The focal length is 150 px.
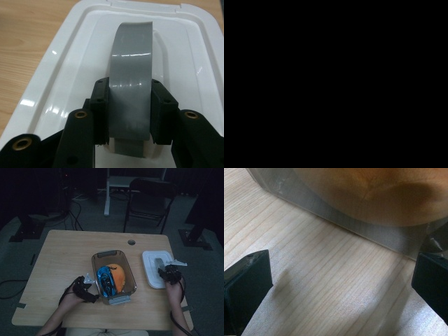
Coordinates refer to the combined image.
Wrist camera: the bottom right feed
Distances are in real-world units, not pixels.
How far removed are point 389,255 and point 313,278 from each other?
0.06m

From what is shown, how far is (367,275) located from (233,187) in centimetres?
13.5

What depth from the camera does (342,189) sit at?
73mm

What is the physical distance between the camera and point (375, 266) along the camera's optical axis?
111 mm

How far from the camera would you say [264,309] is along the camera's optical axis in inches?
3.77

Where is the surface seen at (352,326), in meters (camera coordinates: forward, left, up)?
(0.096, -0.010, -0.047)

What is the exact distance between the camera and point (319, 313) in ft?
0.32

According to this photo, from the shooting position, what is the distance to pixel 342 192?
7.5 centimetres

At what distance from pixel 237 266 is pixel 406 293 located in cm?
10.3

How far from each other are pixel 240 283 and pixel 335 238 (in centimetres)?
7.2

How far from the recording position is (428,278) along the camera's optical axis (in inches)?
3.16

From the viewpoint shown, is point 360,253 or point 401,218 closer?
point 401,218

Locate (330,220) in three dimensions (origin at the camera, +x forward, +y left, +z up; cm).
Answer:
(11.8, 0.5, 2.5)

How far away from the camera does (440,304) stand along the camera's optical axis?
7.5cm

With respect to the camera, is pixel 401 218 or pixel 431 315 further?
pixel 431 315

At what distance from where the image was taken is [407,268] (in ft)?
0.37

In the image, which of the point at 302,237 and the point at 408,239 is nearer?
the point at 408,239

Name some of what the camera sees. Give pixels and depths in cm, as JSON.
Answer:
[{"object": "bin wall", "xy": [375, 234], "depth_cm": 9.5}]
